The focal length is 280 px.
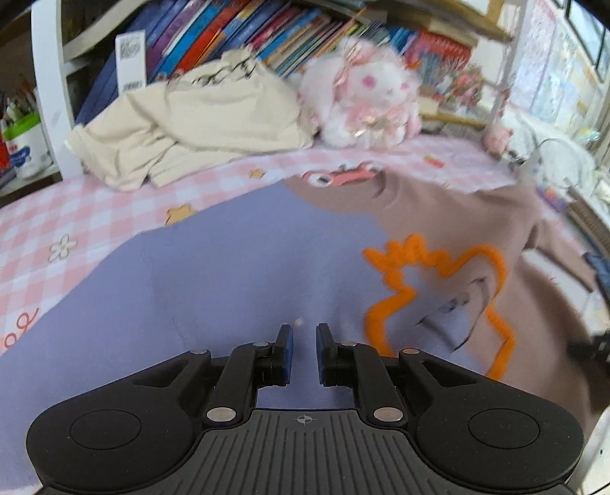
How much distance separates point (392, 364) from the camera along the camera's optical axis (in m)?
0.091

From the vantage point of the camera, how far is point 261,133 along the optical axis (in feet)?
1.167

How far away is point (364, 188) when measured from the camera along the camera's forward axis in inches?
12.76

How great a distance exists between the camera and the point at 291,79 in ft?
1.287

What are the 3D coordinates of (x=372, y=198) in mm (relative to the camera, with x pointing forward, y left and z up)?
(311, -75, 73)

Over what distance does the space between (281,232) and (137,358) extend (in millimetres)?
157

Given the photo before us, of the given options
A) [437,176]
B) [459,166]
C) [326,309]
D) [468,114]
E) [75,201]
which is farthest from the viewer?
[468,114]

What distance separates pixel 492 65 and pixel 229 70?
66.6 cm

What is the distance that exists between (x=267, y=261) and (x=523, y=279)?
0.909 ft

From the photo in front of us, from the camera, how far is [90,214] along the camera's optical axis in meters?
0.253

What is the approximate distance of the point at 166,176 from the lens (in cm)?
29.9

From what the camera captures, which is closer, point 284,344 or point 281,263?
point 284,344

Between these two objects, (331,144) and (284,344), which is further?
(331,144)

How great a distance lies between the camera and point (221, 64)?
338 millimetres

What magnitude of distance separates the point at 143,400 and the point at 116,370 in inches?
4.79

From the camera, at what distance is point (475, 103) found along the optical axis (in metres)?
0.589

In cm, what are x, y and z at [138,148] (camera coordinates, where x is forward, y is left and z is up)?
(28.9, 20.7, 14.2)
